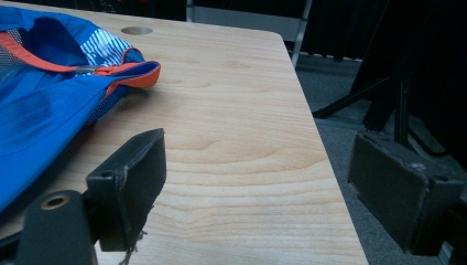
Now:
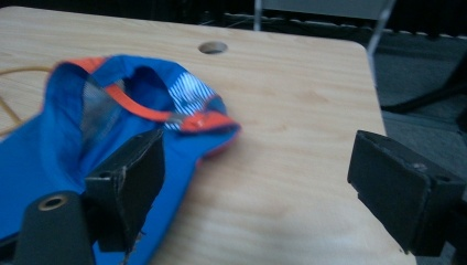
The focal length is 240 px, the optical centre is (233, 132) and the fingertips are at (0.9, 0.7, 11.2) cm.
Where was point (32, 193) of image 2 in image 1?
out of view
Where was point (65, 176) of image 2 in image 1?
out of view
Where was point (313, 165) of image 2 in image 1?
[238, 109]
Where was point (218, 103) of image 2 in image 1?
[137, 55]
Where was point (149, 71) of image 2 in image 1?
[55, 25]
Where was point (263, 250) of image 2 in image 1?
[188, 176]
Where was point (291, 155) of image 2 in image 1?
[216, 103]
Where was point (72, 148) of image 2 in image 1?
out of view
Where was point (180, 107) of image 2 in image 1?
[93, 62]
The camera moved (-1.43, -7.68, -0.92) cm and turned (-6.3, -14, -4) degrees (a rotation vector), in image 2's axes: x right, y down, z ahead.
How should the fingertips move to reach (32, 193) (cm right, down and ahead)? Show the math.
Same point in image 1: out of view, so can't triangulate
Depth ≈ 21.0 cm
Right of the camera = (x - centre x) * depth / focal length = (32 - 233) * 21.0 / 240 = -17.6 cm
Down from the camera = (y - centre y) * depth / focal length = (193 - 132) * 21.0 / 240 = 5.3 cm
From the fingertips = (right, down, depth) - fingertips = (-17.6, 5.3, 21.0) - (0.9, 0.7, 11.2) = (-18.5, 4.6, 9.8) cm
If I closed now, would that point be between the fingertips? no
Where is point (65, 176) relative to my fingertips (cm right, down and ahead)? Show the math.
Same point in image 1: out of view, so can't triangulate
Depth ≈ 21.6 cm
Right of the camera = (x - centre x) * depth / focal length = (65 - 233) * 21.6 / 240 = -15.1 cm
Down from the camera = (y - centre y) * depth / focal length = (176 - 132) * 21.6 / 240 = 4.0 cm
From the fingertips = (right, down, depth) - fingertips = (-15.1, 4.0, 21.6) - (0.9, 0.7, 11.2) = (-16.0, 3.3, 10.4) cm
If I closed now, would that point be between the fingertips? no
